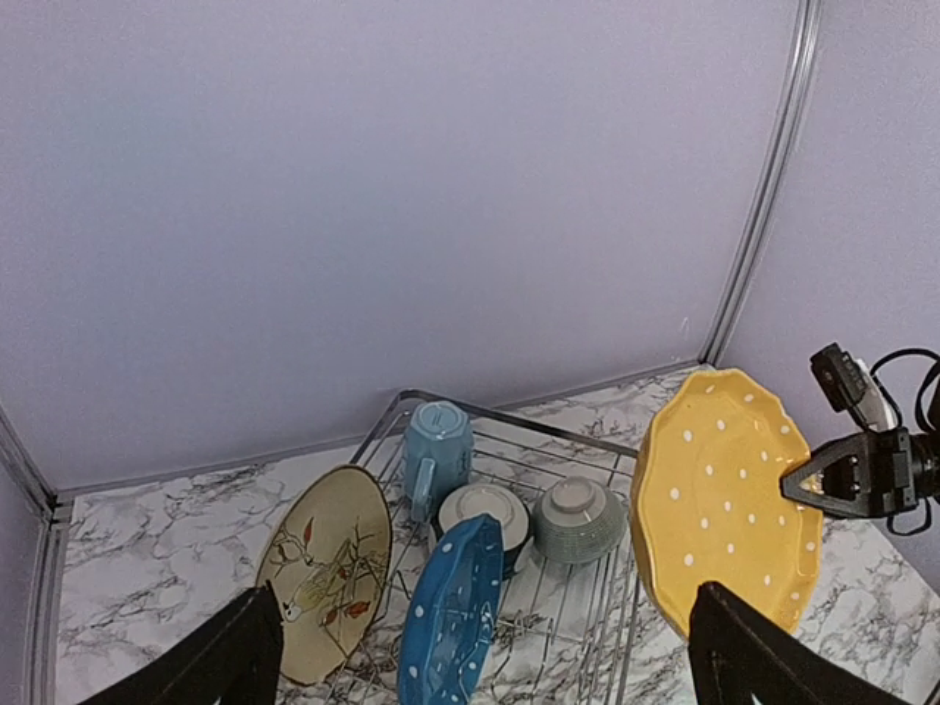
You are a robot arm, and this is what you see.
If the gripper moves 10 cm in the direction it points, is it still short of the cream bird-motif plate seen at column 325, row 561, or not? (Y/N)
Y

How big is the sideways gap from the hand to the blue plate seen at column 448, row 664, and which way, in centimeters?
Around 3 cm left.

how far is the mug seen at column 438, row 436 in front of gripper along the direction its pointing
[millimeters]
Still 365 mm.

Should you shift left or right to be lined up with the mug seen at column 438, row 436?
I'm going with left.

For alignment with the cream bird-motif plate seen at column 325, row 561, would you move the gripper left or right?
The answer is left.

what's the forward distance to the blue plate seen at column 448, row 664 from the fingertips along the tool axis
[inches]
6 in forward.

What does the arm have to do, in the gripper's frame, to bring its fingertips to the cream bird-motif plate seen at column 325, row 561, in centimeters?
The gripper should go 14 cm left, 23 cm down and 22 cm forward.

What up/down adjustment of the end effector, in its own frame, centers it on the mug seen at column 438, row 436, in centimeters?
In the end effector's frame, the vertical correction needed to align with the mug seen at column 438, row 436 is 19 cm down.

